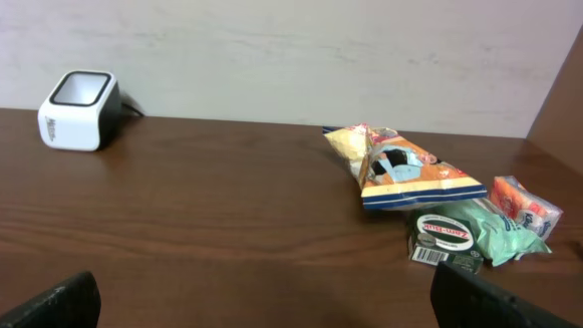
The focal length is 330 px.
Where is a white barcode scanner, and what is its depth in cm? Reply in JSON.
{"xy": [79, 110], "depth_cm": 44.5}
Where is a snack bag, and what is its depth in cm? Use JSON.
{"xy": [535, 214], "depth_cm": 34.8}
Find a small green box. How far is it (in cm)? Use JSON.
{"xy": [441, 239], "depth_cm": 33.6}
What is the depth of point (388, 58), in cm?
55.0
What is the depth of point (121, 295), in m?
0.279
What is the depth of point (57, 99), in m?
0.458
